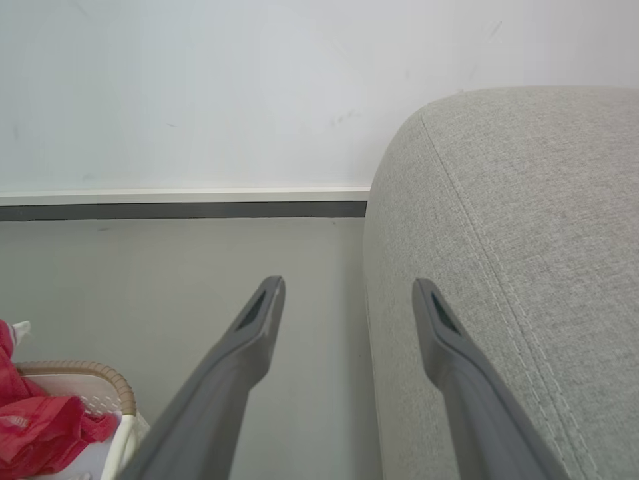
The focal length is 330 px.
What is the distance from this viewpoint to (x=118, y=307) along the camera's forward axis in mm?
539

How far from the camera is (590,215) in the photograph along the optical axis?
5.78 inches

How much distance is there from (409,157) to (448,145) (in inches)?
1.49

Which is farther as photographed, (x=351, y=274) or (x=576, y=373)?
(x=351, y=274)

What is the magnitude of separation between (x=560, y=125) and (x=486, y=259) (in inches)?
5.07

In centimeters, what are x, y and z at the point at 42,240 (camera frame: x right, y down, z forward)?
(-52.9, 0.1, 65.6)

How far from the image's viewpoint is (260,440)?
0.385 m

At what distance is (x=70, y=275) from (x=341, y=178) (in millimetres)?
510

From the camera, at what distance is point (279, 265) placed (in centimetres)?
60.1

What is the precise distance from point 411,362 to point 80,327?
0.538 meters

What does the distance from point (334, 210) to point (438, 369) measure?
0.606m

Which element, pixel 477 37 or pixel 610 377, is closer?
pixel 610 377

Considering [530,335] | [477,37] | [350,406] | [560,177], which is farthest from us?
[477,37]

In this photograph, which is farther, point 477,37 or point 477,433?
point 477,37

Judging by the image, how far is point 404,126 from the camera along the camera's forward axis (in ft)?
1.073

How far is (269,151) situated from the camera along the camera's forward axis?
0.603 m

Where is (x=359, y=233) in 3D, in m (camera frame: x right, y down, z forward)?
(0.081, -0.014, 0.661)

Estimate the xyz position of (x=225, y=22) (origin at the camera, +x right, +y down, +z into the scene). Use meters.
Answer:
(-0.129, -0.300, 0.478)

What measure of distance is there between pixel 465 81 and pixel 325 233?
1.176 ft

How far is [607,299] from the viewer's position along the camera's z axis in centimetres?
11.6

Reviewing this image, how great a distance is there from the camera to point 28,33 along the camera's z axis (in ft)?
1.612

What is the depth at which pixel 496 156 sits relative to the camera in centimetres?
20.4

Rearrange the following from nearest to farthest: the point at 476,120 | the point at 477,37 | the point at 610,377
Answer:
the point at 610,377 < the point at 476,120 < the point at 477,37
